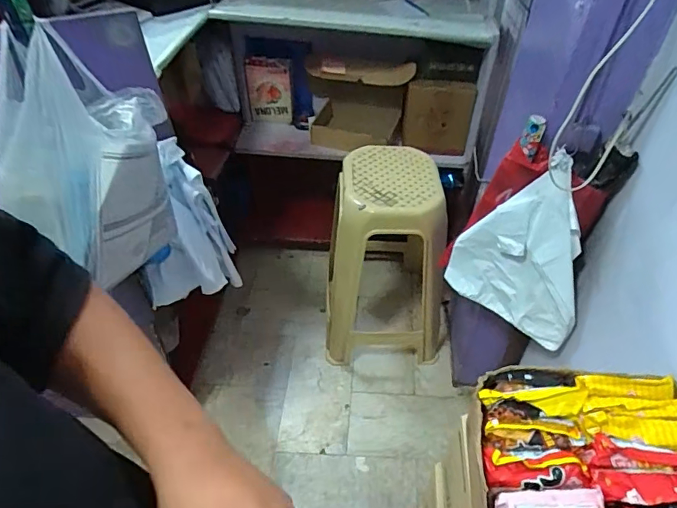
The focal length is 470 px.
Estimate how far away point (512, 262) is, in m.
0.945
